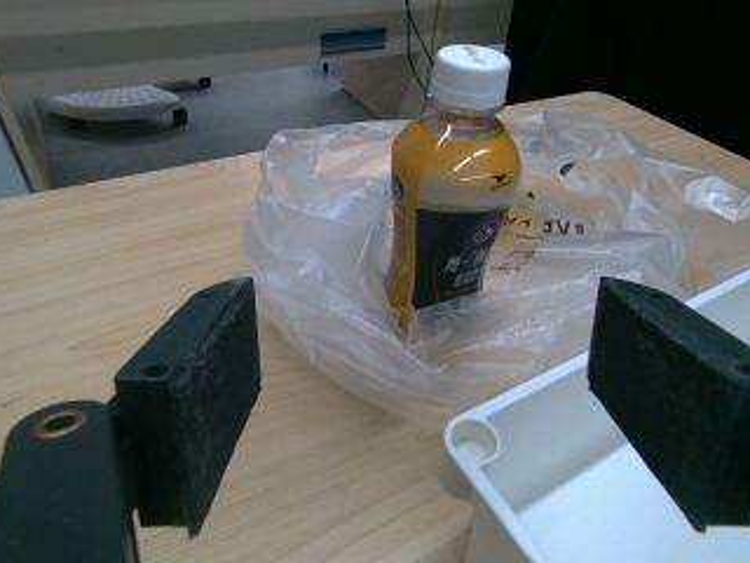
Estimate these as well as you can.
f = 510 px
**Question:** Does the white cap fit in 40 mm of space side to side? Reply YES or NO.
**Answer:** YES.

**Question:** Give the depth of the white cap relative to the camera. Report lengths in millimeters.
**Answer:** 190

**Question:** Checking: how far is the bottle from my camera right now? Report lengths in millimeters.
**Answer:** 205

